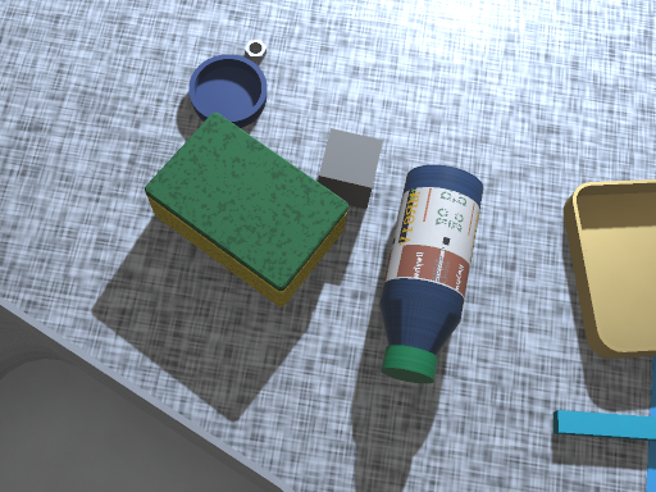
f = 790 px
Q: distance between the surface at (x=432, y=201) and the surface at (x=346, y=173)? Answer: 5.5 centimetres
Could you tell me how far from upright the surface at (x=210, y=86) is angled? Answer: 90°
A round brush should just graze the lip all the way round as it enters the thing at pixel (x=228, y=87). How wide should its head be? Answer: 4.3 centimetres
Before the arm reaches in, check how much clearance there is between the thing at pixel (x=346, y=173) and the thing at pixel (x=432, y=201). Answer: 1.9 centimetres
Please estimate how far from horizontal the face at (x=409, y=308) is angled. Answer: 32°
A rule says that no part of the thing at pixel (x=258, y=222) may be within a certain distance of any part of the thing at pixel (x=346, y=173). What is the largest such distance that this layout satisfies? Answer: 0.6 centimetres
